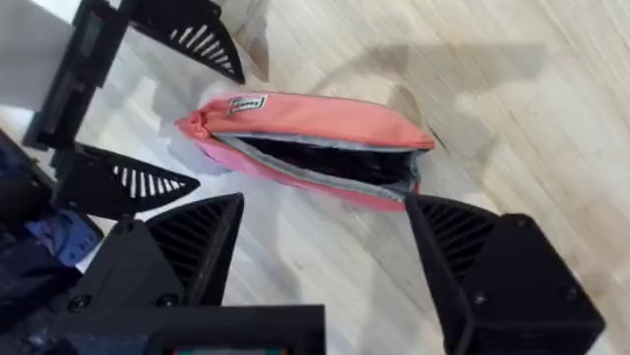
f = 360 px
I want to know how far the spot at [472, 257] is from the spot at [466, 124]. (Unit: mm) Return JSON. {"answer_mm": 250}
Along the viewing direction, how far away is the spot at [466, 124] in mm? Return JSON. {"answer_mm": 350}
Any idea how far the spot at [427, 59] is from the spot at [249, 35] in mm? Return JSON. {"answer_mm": 176}
